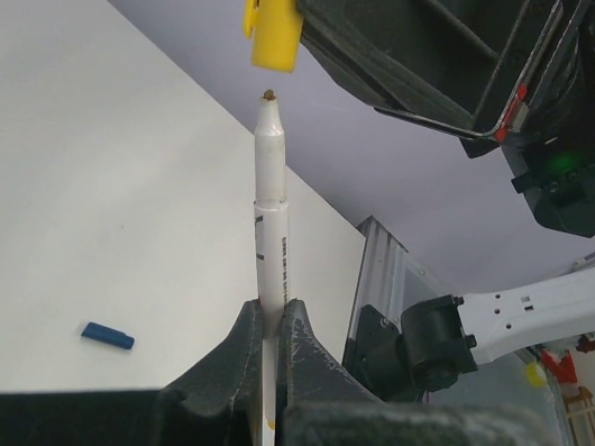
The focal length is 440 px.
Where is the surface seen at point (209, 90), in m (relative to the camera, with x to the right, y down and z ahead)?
(-0.139, -0.208, 0.692)

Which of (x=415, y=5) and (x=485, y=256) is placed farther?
(x=485, y=256)

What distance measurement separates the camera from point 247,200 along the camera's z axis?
0.582m

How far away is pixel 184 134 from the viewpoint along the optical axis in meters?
0.568

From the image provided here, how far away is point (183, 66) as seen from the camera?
67.8 centimetres

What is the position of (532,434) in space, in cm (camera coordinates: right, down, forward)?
(1.8, 1.6, 3.3)

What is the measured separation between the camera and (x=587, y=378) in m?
2.378

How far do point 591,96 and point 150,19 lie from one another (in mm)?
603

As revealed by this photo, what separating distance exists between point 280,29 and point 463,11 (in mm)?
71

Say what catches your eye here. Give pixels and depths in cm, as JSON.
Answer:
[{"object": "white pen", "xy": [271, 216], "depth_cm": 12.2}, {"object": "yellow cap", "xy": [274, 20], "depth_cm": 10.3}]

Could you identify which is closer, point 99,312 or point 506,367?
point 99,312

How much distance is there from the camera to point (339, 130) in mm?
686

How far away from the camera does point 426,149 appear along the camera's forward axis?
0.674m

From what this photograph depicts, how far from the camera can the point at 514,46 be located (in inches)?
5.72

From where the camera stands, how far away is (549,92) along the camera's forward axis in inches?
7.67

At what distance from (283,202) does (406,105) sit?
0.175ft

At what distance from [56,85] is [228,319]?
12.19 inches

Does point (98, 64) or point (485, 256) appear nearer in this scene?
point (98, 64)
